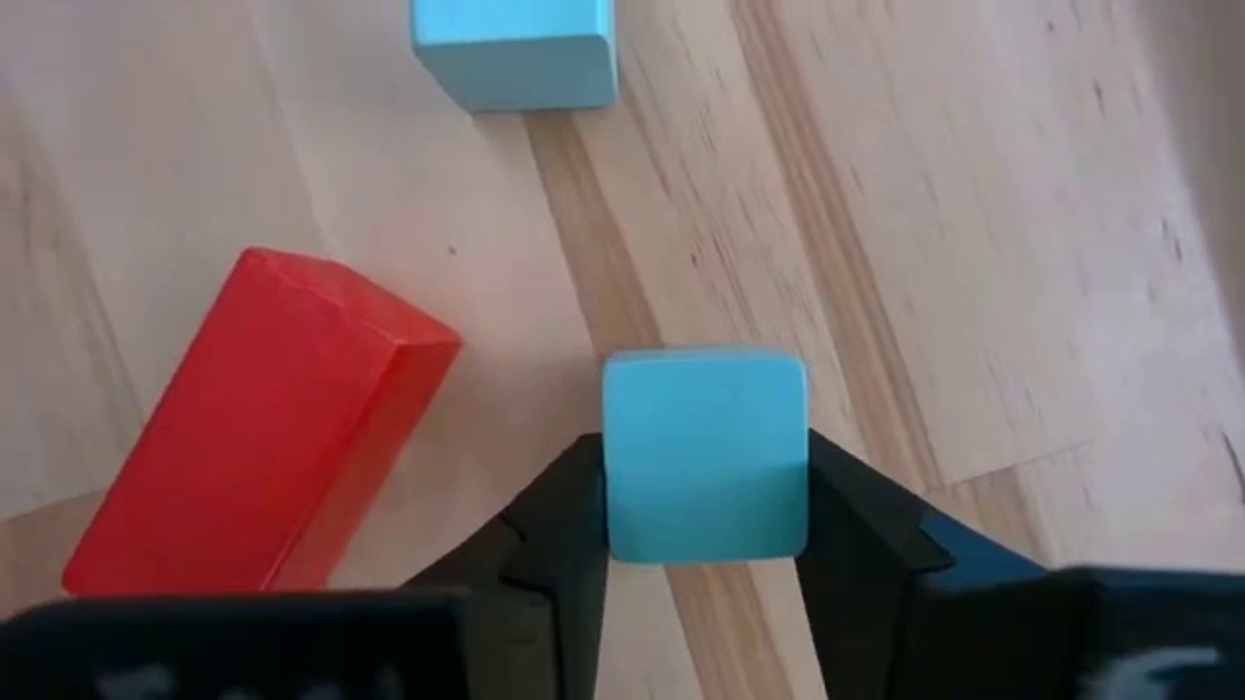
Which side of the red block @ (x=318, y=358) is the midpoint between the red block @ (x=318, y=358) and the small teal block @ (x=707, y=407), right or left?
Right
Spin the picture half a turn in its own plane. Which side of the red block @ (x=318, y=358) is the small teal block @ (x=707, y=407) on then, right or left?
Left
